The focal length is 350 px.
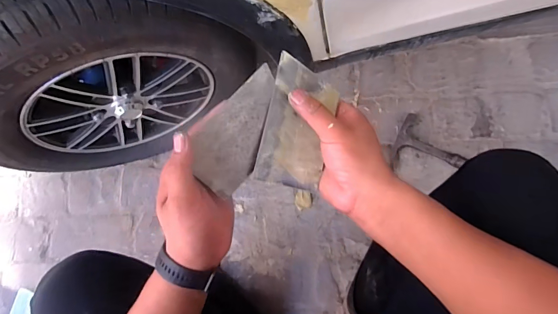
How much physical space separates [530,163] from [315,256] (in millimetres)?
558

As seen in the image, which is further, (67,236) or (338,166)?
(67,236)

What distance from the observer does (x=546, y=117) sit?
86.6 centimetres

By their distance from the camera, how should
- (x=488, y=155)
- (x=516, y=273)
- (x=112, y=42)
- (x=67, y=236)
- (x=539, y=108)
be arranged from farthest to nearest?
(x=67, y=236), (x=539, y=108), (x=112, y=42), (x=488, y=155), (x=516, y=273)

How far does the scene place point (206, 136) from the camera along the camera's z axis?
1.160 ft

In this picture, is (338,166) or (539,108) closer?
(338,166)

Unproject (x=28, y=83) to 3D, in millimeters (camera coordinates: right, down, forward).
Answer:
(-356, -105, 503)

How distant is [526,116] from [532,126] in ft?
0.092

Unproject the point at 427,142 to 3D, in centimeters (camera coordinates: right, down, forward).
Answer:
(37.5, -3.7, 89.3)

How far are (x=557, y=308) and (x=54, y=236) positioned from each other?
109.8cm

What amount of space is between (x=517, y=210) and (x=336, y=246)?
50.5 cm

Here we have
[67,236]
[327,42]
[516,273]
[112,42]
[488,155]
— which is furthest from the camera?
[67,236]

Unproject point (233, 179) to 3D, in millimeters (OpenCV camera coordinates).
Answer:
(-49, 24, 374)

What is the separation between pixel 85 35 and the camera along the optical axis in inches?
18.44

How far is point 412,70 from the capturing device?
0.922m

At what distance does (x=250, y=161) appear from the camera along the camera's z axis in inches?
14.91

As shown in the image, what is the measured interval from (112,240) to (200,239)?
73.9 cm

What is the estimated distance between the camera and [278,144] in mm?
379

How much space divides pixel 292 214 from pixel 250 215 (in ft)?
0.353

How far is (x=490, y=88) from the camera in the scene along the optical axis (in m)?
0.894

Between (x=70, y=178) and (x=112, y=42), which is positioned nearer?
(x=112, y=42)

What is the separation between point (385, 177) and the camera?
0.343 m

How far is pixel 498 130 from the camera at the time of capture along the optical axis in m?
0.873
